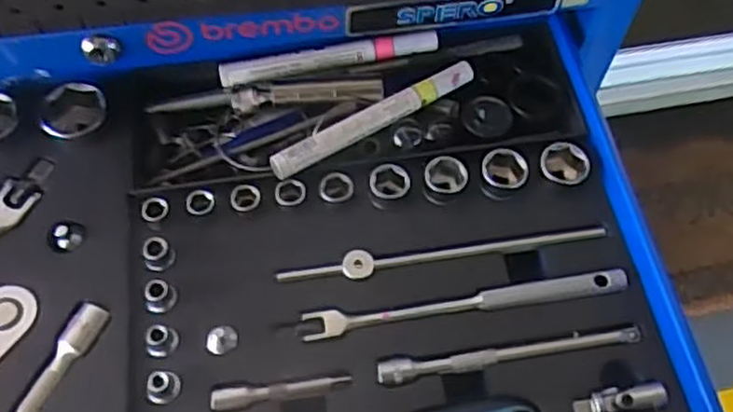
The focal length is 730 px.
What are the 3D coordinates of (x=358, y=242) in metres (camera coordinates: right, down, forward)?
(-0.005, 0.021, 0.424)

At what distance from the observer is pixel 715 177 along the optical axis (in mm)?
1437

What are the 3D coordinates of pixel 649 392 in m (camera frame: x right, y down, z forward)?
(0.149, 0.099, 0.385)

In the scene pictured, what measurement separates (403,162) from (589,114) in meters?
0.123

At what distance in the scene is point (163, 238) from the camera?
416mm

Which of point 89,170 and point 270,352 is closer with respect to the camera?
point 270,352

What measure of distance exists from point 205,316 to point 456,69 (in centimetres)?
21.5

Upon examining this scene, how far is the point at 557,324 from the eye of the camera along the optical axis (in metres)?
0.407

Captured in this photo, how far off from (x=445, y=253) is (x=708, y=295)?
107.6 centimetres

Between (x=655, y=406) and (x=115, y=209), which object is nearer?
(x=655, y=406)

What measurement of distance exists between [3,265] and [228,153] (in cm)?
14.1

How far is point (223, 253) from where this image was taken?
0.419m

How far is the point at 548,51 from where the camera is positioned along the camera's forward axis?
1.584ft

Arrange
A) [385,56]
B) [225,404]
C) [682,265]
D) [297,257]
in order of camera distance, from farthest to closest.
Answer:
[682,265] → [385,56] → [297,257] → [225,404]

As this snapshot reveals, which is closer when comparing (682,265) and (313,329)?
(313,329)

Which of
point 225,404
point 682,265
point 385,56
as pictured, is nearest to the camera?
point 225,404

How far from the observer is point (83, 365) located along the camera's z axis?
38.5 centimetres

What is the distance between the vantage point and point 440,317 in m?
0.404

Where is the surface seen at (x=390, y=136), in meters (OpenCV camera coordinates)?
(0.015, -0.043, 0.447)

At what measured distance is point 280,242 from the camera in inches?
16.65

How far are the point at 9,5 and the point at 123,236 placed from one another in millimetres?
140

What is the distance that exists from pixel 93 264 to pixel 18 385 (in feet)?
0.243

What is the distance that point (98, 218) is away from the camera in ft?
1.399
